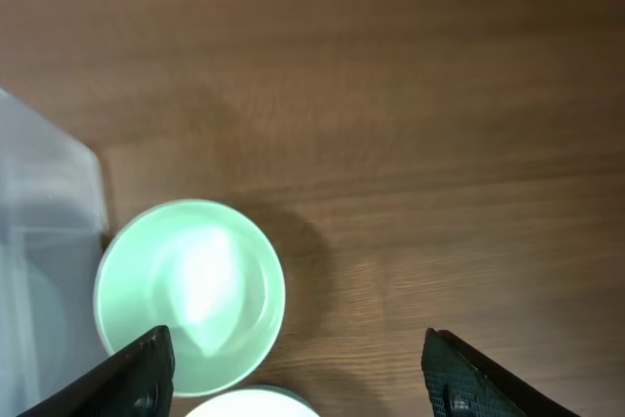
The side of the gripper that the container at (22, 190) is on is the left.
